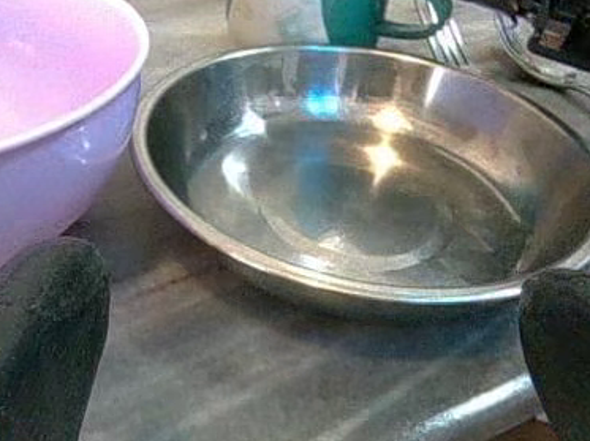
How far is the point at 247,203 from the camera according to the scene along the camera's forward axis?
22.1cm

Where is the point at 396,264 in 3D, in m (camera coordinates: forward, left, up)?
(0.208, -0.033, -0.014)

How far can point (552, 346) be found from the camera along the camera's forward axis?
0.300 ft

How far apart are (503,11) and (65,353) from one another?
0.731ft

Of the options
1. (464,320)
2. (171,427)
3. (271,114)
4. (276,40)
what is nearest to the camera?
(171,427)

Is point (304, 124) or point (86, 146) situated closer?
point (86, 146)

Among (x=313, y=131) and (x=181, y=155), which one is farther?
(x=313, y=131)

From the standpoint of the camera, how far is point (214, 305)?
7.35 inches

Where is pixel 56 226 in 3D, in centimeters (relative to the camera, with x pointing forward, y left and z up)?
(17.1, 6.4, -0.2)

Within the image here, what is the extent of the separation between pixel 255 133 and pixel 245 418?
0.120 m

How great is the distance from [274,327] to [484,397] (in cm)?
6.1

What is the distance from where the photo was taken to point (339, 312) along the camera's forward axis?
0.177 m

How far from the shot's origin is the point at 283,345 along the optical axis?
0.179 m

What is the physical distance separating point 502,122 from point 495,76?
3.81 inches

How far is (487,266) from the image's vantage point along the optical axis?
0.211 metres

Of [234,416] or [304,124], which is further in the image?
[304,124]

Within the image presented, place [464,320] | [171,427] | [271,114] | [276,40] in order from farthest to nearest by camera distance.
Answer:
1. [276,40]
2. [271,114]
3. [464,320]
4. [171,427]

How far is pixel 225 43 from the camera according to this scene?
1.100 feet

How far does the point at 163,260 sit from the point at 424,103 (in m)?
0.130

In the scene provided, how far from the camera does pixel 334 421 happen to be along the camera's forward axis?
162 mm

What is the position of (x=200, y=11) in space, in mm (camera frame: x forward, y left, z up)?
(373, 55, 121)

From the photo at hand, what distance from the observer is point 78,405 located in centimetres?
8.4

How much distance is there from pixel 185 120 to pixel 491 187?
0.377 feet
